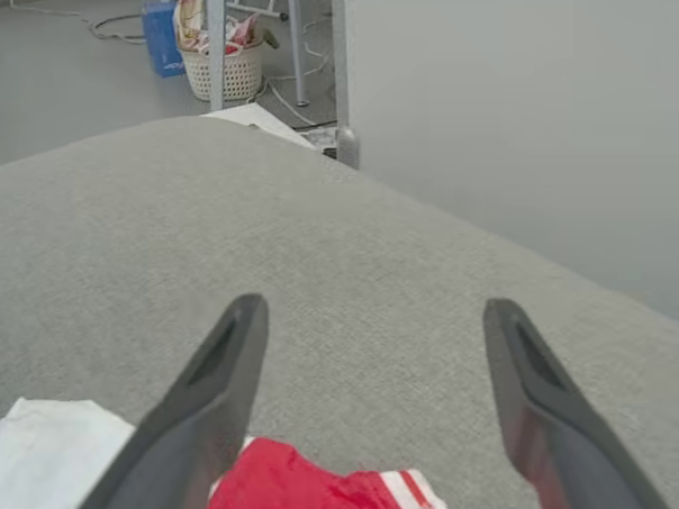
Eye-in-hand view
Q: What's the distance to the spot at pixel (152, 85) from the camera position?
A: Approximately 68.3 in.
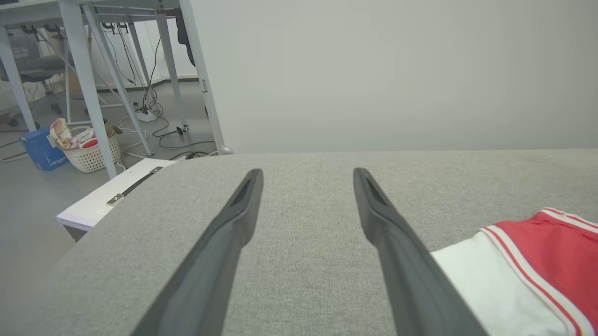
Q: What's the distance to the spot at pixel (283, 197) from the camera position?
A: Approximately 12.4 in.
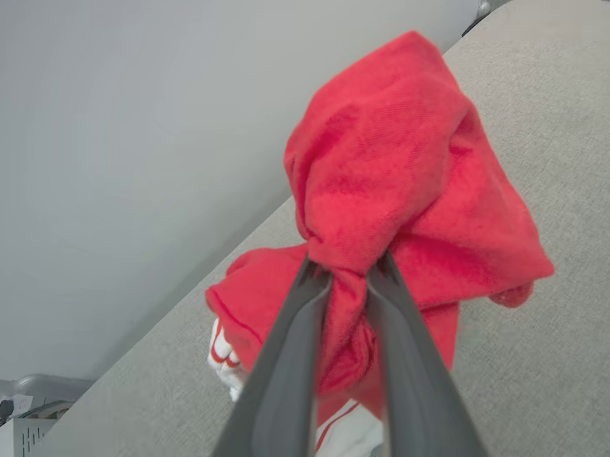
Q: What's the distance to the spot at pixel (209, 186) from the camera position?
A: Approximately 21.0 in.
